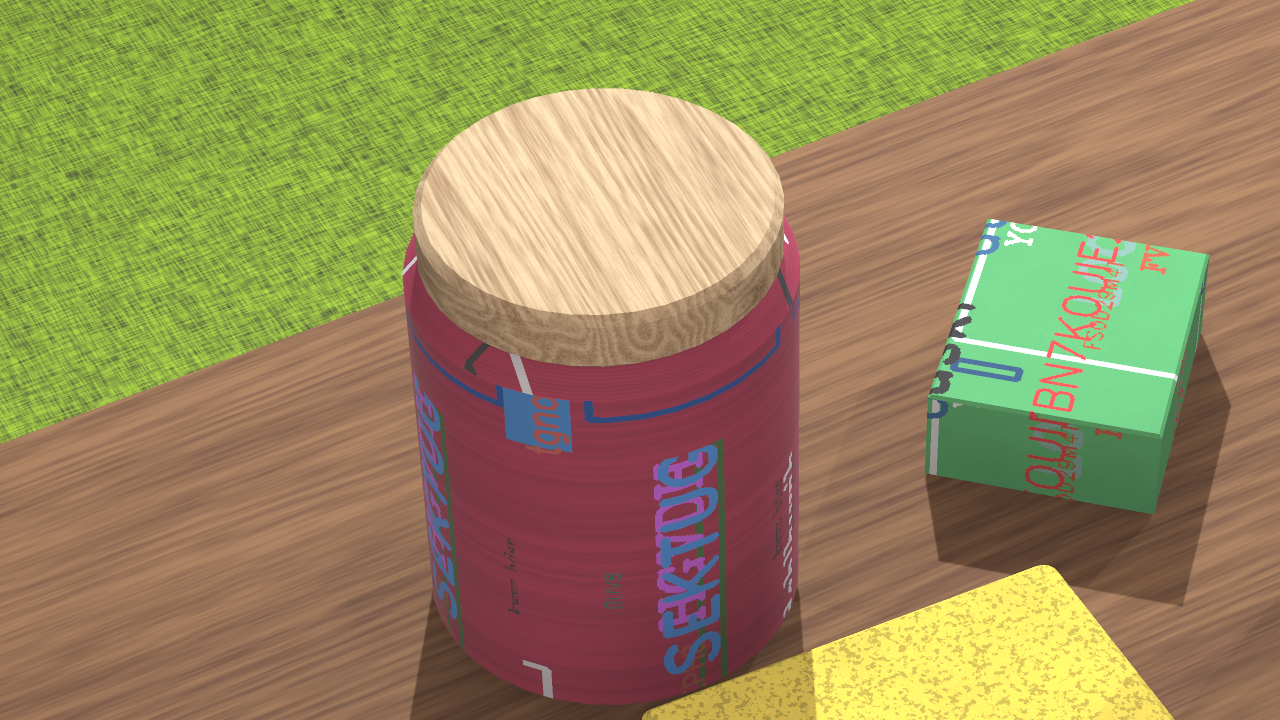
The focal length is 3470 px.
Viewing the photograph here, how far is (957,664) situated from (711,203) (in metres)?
0.117

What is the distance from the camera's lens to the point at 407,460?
0.886 m

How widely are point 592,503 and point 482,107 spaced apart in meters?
1.671

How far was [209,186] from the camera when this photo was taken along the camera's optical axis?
93.28 inches

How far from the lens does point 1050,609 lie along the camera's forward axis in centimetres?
78.9

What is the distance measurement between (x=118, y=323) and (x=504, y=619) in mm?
1496

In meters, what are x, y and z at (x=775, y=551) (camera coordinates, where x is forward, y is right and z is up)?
(0.812, 0.032, -0.045)

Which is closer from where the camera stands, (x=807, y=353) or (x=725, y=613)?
(x=725, y=613)

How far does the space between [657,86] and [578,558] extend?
1672 mm

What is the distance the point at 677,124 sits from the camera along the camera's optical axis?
2.582ft

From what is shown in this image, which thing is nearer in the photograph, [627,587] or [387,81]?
[627,587]

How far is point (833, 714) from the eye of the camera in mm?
768

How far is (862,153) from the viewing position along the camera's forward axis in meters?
0.973

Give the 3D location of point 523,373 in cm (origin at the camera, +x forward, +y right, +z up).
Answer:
(75.2, -2.5, -0.3)

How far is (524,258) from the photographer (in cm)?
75.4

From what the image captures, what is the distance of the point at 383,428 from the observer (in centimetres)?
89.5

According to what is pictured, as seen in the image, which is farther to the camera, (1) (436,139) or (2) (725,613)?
(1) (436,139)
